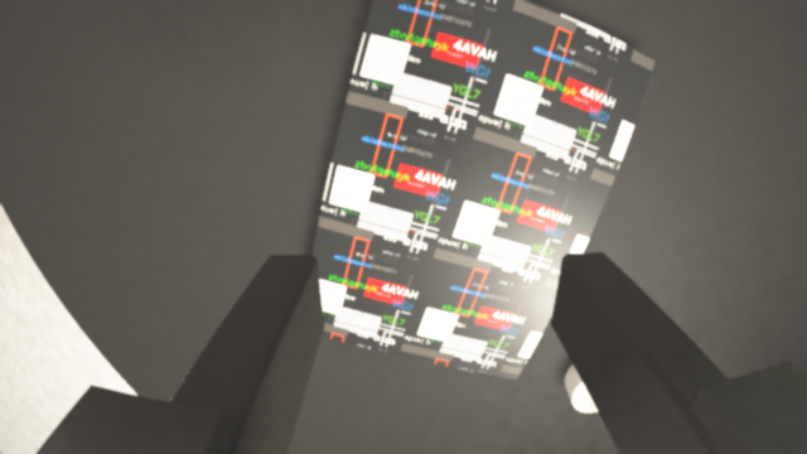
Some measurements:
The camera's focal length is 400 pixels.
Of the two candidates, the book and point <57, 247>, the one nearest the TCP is the book.
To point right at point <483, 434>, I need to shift 5.5 cm to the right and 20.7 cm down.
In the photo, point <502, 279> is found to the right of the gripper.
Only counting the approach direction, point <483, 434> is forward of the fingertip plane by 12.5 cm.
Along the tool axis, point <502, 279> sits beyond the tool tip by 10.8 cm.
